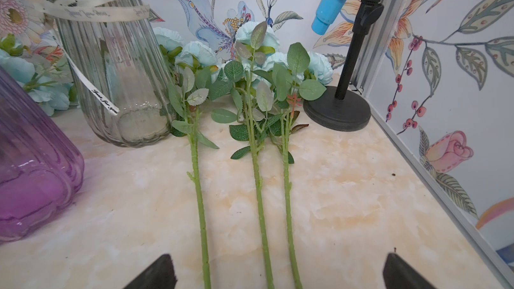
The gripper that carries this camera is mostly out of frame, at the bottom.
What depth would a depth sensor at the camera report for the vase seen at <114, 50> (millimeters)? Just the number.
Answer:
193
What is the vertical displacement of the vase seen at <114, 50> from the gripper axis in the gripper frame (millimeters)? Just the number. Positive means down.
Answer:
-75
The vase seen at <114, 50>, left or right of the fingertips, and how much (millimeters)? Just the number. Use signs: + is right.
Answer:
-150
